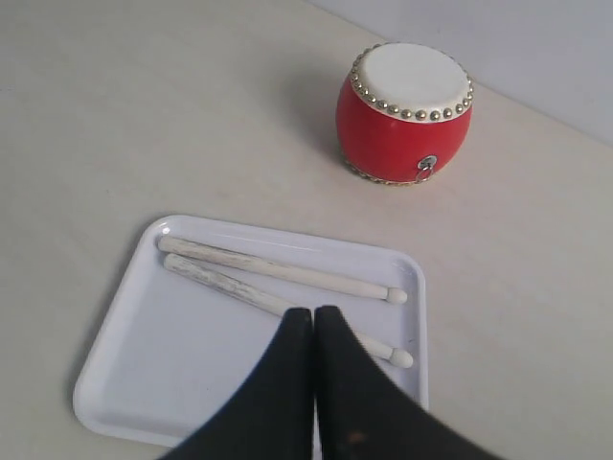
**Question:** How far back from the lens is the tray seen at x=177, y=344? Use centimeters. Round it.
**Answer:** 38

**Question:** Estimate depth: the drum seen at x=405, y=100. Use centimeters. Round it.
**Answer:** 44

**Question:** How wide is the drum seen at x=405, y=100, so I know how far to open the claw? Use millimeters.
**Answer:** 129

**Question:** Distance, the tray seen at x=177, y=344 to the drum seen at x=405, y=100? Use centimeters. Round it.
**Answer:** 29

